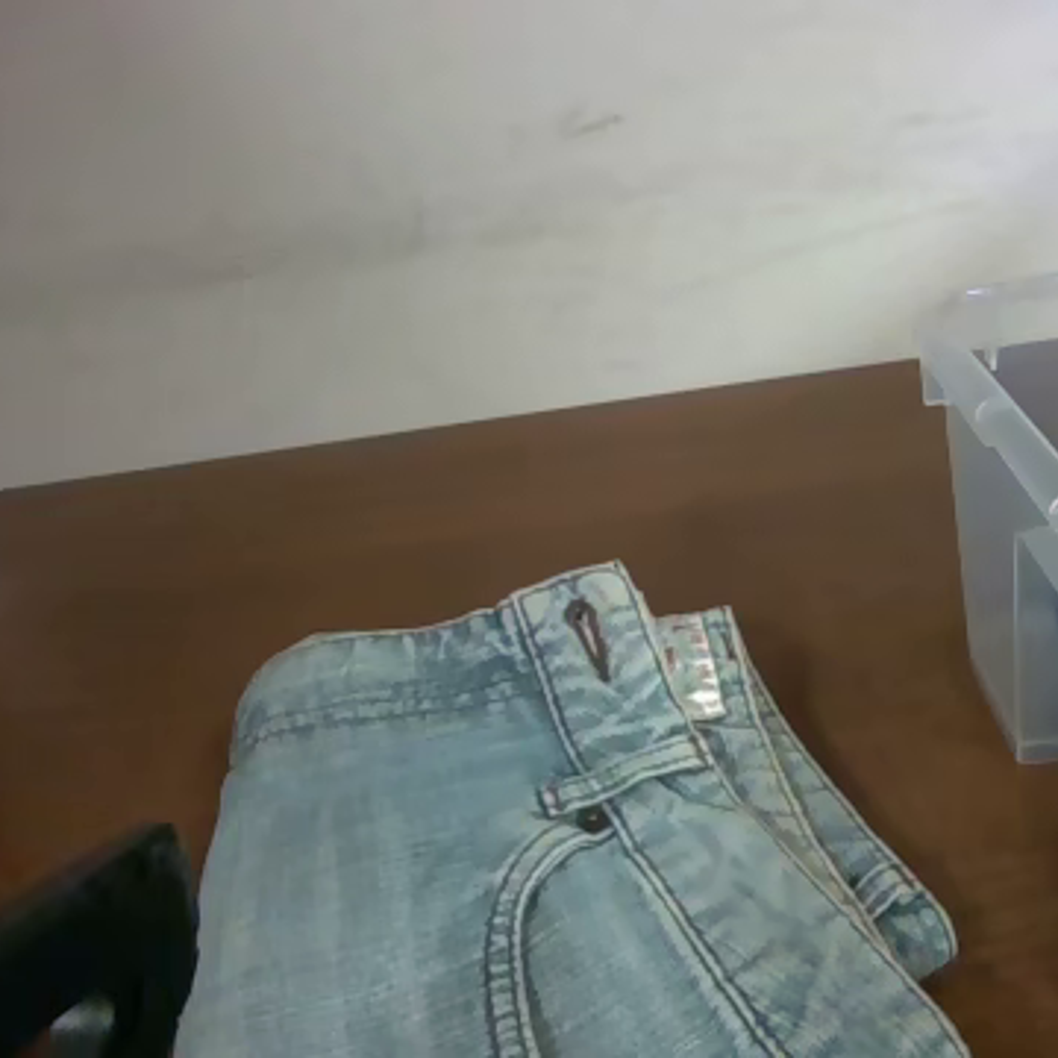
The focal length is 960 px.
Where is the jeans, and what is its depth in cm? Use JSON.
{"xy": [548, 865], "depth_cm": 26.4}
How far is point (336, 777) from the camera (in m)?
0.289
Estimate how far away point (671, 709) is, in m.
0.300
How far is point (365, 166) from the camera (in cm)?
55.1
